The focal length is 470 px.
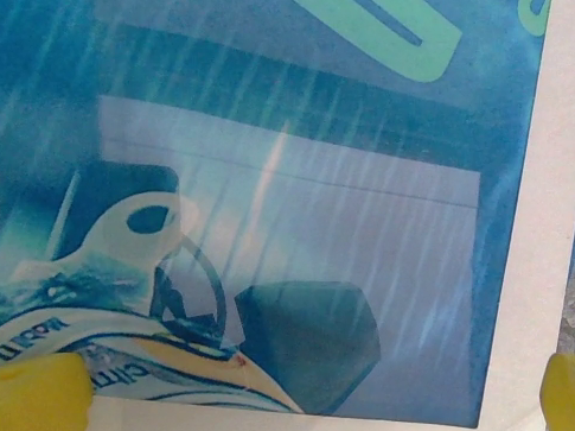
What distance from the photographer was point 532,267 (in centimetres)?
14.2

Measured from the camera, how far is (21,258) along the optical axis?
0.094 m

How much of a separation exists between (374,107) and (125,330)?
0.081m

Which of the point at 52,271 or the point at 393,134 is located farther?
the point at 393,134

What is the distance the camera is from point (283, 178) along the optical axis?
0.114 meters

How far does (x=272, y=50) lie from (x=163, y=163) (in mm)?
38

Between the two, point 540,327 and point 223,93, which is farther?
point 540,327

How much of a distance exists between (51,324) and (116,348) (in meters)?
0.014

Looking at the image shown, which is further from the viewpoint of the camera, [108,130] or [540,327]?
[540,327]

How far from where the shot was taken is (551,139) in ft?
0.474

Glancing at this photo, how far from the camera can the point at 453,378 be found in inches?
5.22

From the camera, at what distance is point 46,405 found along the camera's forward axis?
0.084 m

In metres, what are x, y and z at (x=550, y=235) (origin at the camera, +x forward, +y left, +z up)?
(0.144, -0.084, -0.006)

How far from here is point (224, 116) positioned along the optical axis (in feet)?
0.353

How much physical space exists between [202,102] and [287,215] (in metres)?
0.033

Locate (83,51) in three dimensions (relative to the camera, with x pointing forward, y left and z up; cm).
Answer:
(9.7, 4.2, 3.4)

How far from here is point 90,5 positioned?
0.319ft

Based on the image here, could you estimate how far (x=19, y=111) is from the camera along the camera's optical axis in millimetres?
93

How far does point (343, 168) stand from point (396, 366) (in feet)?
0.183

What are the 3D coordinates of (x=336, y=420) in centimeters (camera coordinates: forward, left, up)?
(11.9, -1.2, -5.2)

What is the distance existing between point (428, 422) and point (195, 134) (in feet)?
0.327
